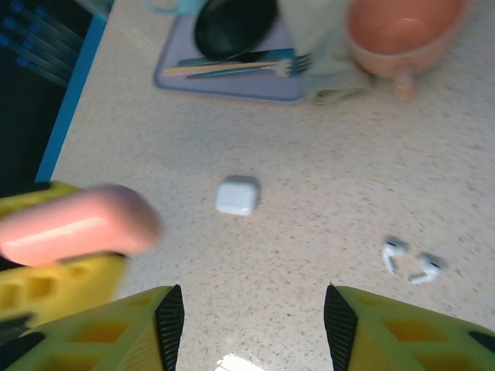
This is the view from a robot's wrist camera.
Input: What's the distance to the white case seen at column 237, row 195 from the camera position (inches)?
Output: 16 in
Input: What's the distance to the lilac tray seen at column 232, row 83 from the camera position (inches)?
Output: 18 in
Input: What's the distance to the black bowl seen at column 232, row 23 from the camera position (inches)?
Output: 19 in
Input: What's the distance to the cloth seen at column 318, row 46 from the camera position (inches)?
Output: 15 in
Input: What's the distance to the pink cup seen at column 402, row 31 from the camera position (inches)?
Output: 14 in
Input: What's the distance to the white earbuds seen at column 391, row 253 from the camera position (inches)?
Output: 12 in
